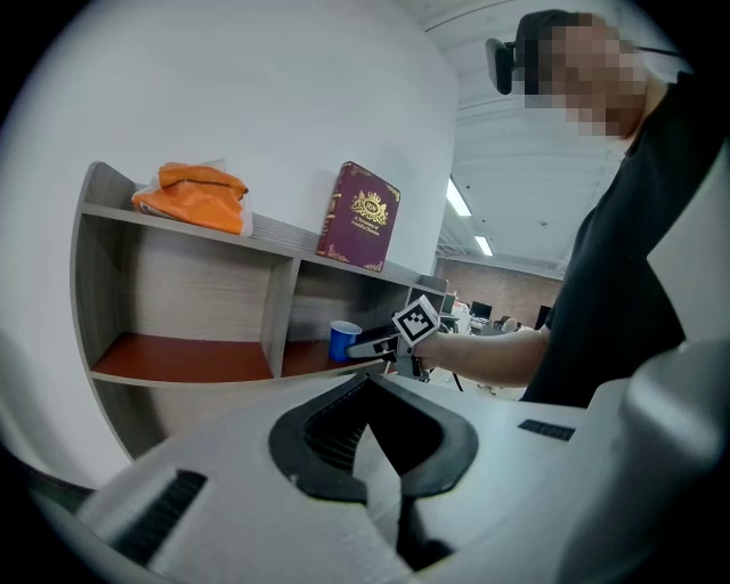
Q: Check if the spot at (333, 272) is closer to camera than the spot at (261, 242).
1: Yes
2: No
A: 2
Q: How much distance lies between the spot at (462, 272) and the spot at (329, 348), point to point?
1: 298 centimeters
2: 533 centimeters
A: 2
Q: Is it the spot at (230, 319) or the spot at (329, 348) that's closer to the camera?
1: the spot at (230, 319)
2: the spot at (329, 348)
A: 1
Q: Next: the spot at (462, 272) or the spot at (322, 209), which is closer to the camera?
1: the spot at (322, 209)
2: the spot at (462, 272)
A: 1
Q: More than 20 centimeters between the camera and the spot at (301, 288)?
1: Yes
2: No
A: 1
